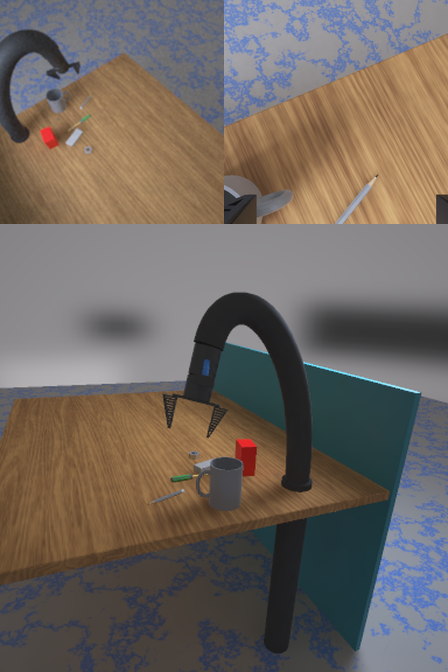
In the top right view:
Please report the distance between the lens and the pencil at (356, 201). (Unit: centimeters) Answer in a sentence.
The camera sees the pencil at (356, 201) at a depth of 30.6 centimeters.

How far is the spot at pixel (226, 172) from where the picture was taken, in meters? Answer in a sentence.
The spot at pixel (226, 172) appears at a camera distance of 0.284 meters.

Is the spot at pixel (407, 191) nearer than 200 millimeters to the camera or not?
Nope

